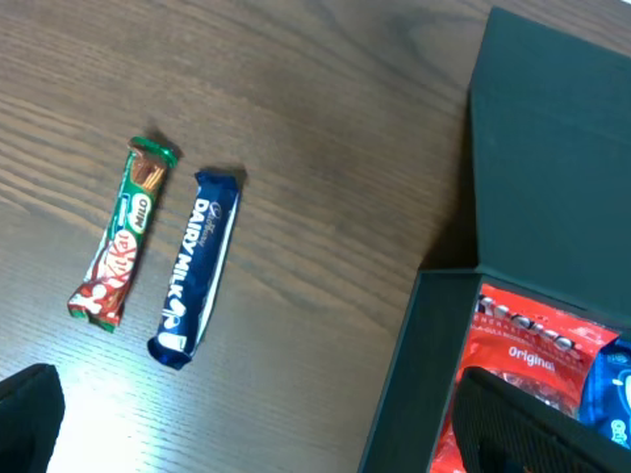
the box at x=571, y=104 distance from fingertips (metres): 0.410
axial distance tip to the red-green Milo KitKat bar at x=95, y=302 (metres): 0.177
gripper lateral delta to the red-green Milo KitKat bar at x=95, y=302 (metres; positive means left): 0.111
